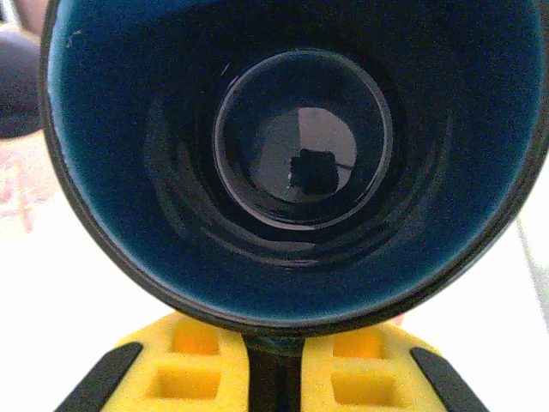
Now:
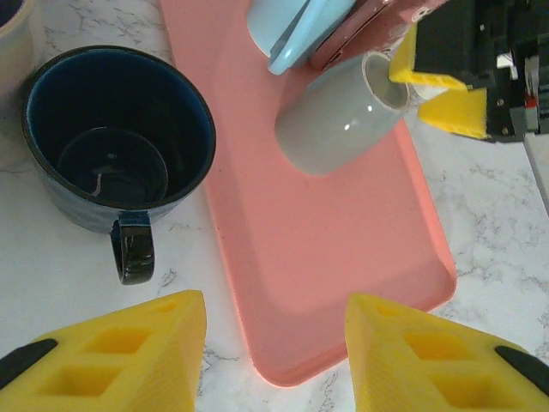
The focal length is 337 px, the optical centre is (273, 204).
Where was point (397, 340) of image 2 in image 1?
on the gripper
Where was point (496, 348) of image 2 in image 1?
on the gripper
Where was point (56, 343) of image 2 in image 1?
on the gripper
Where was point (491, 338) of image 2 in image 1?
on the gripper
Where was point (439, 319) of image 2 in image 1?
on the gripper
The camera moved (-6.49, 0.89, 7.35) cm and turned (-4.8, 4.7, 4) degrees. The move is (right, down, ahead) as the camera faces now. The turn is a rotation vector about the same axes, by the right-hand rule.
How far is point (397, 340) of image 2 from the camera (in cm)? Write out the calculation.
Same point in image 1: it moves with the camera, so can't triangulate
Depth: about 6.6 cm
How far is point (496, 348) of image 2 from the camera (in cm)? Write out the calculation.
Same point in image 1: it moves with the camera, so can't triangulate
Depth: about 6.3 cm
